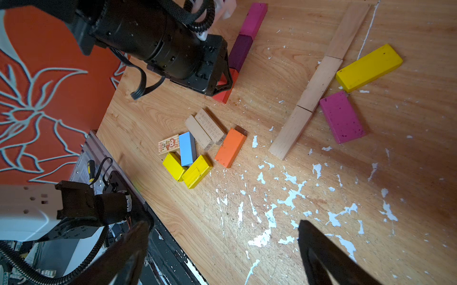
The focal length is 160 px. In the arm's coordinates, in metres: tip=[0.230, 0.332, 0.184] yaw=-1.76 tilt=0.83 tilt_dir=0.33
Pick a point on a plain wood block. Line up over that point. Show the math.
Plain wood block: pixel (286, 139)
Where the gripper would land: (278, 200)
Gap right in the image ~ 0.020 m
Gap up in the image ~ 0.082 m
Image right, in the arm's axes = (cos(yaw), sin(yaw)) = (cos(-1.76), sin(-1.76)) = (-0.188, -0.982)
Image up, in the arm's axes = (-sin(yaw), cos(yaw)) = (0.982, -0.188)
Move = gap right * image right + gap up * image up = 0.020 * (-0.188, -0.982) + 0.082 * (0.982, -0.188) = (0.077, -0.035) m
Goal = tip + move = (0.230, 0.332) + (0.077, -0.035) = (0.307, 0.297) m
Length of the move = sqrt(0.077**2 + (-0.035)**2) = 0.085 m
Lined up before the move (within 0.02 m)? 0.085 >= 0.02, so no
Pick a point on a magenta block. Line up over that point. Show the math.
Magenta block: pixel (341, 118)
Where the gripper would land: (278, 200)
Gap right in the image ~ 0.090 m
Gap up in the image ~ 0.101 m
Image right, in the arm's axes = (cos(yaw), sin(yaw)) = (cos(-1.76), sin(-1.76)) = (-0.188, -0.982)
Image up, in the arm's axes = (-sin(yaw), cos(yaw)) = (0.982, -0.188)
Move = gap right * image right + gap up * image up = 0.090 * (-0.188, -0.982) + 0.101 * (0.982, -0.188) = (0.082, -0.107) m
Goal = tip + move = (0.230, 0.332) + (0.082, -0.107) = (0.312, 0.225) m
Length of the move = sqrt(0.082**2 + (-0.107)**2) = 0.135 m
Lined up before the move (within 0.02 m)? 0.135 >= 0.02, so no
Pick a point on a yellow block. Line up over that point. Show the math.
Yellow block: pixel (381, 60)
Where the gripper would land: (278, 200)
Gap right in the image ~ 0.139 m
Gap up in the image ~ 0.162 m
Image right, in the arm's axes = (cos(yaw), sin(yaw)) = (cos(-1.76), sin(-1.76)) = (-0.188, -0.982)
Image up, in the arm's axes = (-sin(yaw), cos(yaw)) = (0.982, -0.188)
Move = gap right * image right + gap up * image up = 0.139 * (-0.188, -0.982) + 0.162 * (0.982, -0.188) = (0.133, -0.167) m
Goal = tip + move = (0.230, 0.332) + (0.133, -0.167) = (0.363, 0.165) m
Length of the move = sqrt(0.133**2 + (-0.167)**2) = 0.213 m
Lined up before the move (within 0.02 m)? 0.213 >= 0.02, so no
